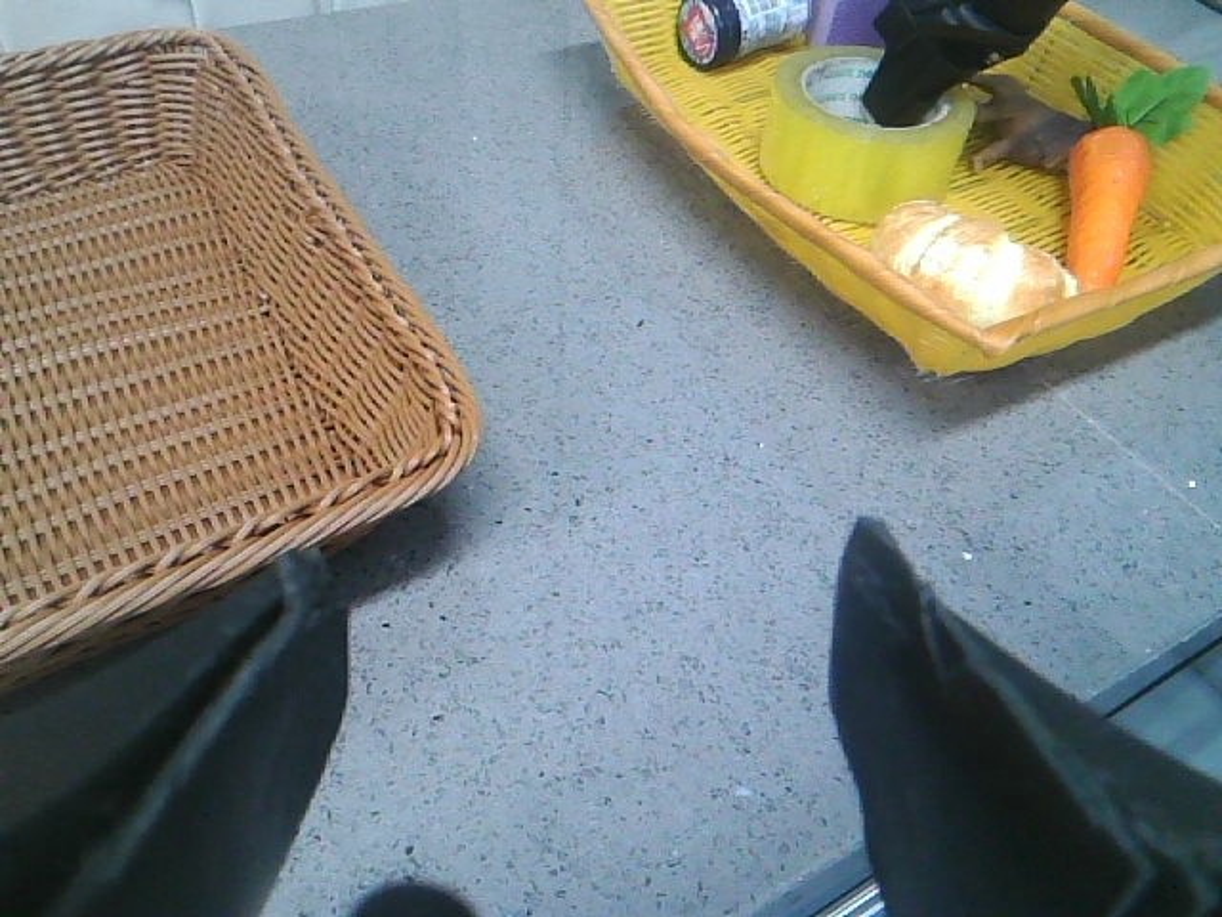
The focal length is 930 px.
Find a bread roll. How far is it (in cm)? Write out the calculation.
Pixel: (961, 258)
Endpoints: (894, 211), (1039, 307)
Apparent span = sqrt((1039 - 894)^2 + (307 - 211)^2) = 174 px
Real span ≈ 8.0 cm
Distance = focal length * real span / apparent span = 930 * 8.0 / 174 = 42.8 cm
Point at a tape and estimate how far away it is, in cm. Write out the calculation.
Pixel: (846, 167)
Endpoints: (771, 104), (951, 168)
Apparent span = sqrt((951 - 771)^2 + (168 - 104)^2) = 191 px
Real span ≈ 10.2 cm
Distance = focal length * real span / apparent span = 930 * 10.2 / 191 = 49.7 cm
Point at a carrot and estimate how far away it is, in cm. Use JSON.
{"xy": [1142, 115], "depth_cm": 53.1}
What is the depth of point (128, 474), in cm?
35.5
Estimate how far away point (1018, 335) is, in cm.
38.7
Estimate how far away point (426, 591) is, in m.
0.343
